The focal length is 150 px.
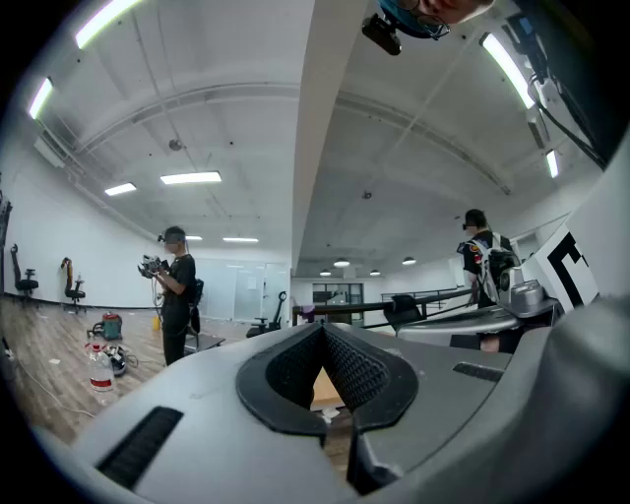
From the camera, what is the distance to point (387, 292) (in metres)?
6.14

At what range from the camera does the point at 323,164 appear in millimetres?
2483

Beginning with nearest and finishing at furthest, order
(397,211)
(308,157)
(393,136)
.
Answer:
(308,157)
(393,136)
(397,211)

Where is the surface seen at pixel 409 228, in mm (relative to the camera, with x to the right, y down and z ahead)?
(2792, -691, 4120)

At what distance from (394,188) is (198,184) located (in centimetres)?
469.7

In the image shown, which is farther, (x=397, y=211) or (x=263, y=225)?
(x=263, y=225)

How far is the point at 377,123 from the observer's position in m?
1.70

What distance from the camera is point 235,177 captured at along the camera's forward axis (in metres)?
3.03

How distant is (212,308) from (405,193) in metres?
6.98

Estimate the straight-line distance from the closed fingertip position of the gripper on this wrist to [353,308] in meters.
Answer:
1.47

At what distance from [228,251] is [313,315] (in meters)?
5.46

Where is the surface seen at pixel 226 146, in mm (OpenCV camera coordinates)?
(-1744, -2002, 2211)

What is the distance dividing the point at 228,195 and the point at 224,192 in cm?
15.0

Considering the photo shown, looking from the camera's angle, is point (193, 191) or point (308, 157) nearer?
point (308, 157)

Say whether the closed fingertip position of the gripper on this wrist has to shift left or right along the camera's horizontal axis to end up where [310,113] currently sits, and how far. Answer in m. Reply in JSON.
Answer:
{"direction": "left", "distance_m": 0.063}

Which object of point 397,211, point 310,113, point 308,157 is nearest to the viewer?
point 310,113

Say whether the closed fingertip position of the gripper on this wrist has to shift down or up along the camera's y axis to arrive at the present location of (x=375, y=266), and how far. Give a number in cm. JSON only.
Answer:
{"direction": "down", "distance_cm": 65.4}

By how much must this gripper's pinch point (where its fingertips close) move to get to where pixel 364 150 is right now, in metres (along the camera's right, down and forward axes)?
(0.760, -1.751, 2.042)

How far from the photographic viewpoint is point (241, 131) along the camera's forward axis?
2.00m

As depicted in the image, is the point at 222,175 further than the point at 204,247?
No

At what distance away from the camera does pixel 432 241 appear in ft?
15.04

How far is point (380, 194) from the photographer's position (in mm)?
3041

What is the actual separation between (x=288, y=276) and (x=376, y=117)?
5554 millimetres

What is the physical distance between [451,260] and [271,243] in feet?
24.69

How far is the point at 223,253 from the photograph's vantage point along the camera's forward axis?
536.9cm

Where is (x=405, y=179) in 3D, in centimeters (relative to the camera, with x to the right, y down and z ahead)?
(175.0, -145.9, 260.4)

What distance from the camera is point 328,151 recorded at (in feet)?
7.26
